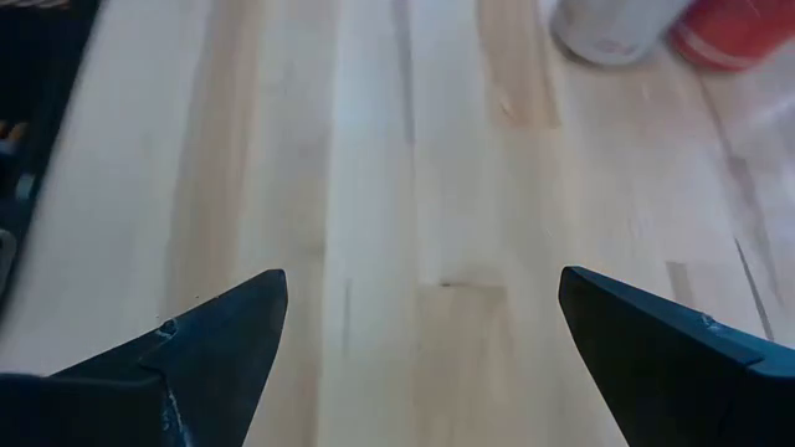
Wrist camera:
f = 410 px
> Suppose the red can at pixel <729, 31> leans over sideways onto the silver soda can at pixel <609, 30>. Which side of the red can at pixel <729, 31> should be propped, right or left, camera's view?
Left
> Which side of the red can at pixel <729, 31> is the silver soda can at pixel <609, 30> on, right or left?
Left
